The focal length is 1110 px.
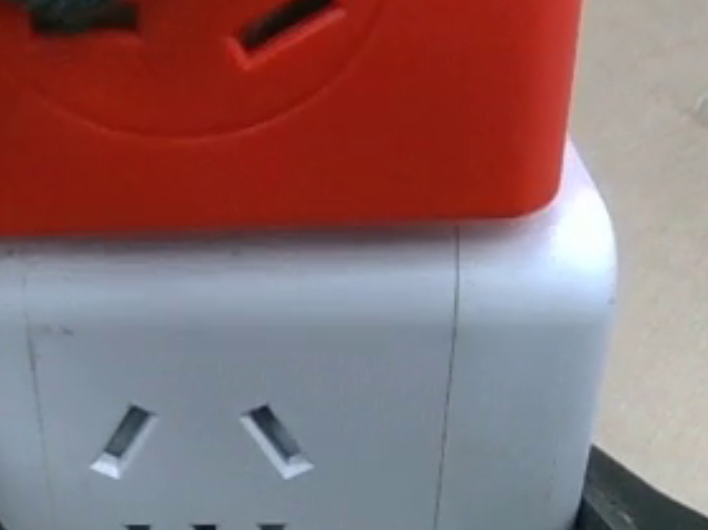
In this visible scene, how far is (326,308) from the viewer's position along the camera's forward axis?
0.304ft

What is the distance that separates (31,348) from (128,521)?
0.067 ft

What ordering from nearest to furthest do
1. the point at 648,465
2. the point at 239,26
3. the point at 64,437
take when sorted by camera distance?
the point at 239,26, the point at 64,437, the point at 648,465

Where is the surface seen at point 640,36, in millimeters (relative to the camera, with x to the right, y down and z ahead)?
(81, -65, 314)

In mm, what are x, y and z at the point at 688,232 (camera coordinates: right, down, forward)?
(86, -9, 289)

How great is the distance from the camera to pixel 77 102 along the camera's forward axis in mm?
79

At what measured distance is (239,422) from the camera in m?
0.098

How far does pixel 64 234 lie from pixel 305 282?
2.0 centimetres

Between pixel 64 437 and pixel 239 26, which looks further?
pixel 64 437

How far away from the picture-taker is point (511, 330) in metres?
0.095

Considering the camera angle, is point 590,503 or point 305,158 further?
point 590,503

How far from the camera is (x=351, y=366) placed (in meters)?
0.095

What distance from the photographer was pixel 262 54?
0.258ft

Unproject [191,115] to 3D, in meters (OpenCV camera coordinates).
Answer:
(-0.012, -0.011, 0.080)

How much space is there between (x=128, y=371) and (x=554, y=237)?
3.8cm

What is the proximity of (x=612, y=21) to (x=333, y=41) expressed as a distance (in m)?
0.254

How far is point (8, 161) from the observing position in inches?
3.18

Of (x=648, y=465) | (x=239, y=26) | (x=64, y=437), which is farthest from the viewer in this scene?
(x=648, y=465)

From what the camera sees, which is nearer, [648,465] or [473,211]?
[473,211]

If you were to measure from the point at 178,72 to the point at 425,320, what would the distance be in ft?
0.100

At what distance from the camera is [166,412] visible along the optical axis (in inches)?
3.80

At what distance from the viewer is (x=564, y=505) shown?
10.6cm
